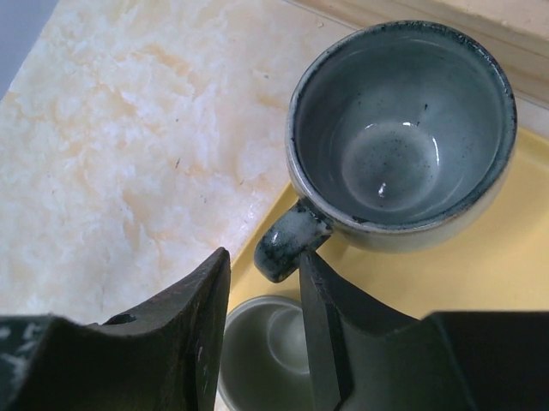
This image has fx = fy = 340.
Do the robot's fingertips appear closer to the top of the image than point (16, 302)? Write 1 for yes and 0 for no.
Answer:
1
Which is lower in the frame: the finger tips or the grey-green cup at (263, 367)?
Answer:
the grey-green cup at (263, 367)
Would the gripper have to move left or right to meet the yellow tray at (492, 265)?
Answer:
right
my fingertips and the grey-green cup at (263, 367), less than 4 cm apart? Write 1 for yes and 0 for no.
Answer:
0
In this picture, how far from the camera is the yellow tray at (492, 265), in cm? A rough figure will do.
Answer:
18 cm
